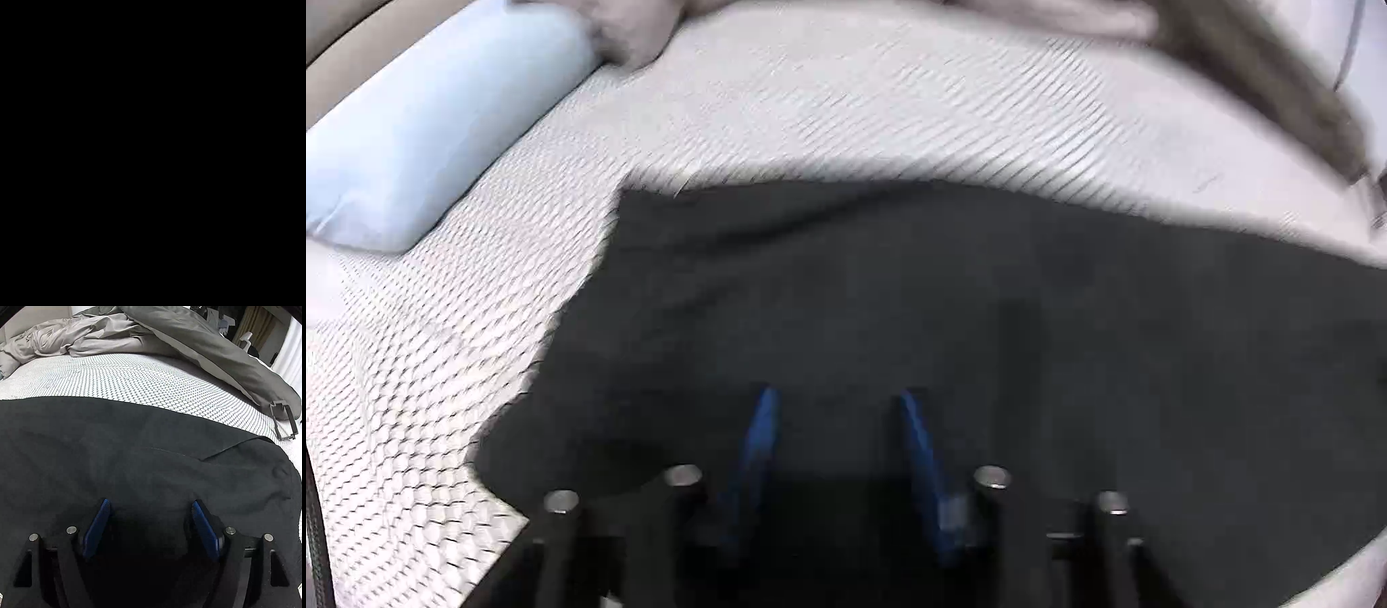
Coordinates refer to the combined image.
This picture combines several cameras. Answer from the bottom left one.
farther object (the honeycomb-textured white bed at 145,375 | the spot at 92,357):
the spot at 92,357
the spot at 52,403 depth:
21.4 cm
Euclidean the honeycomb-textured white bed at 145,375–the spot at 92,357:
31.9 cm
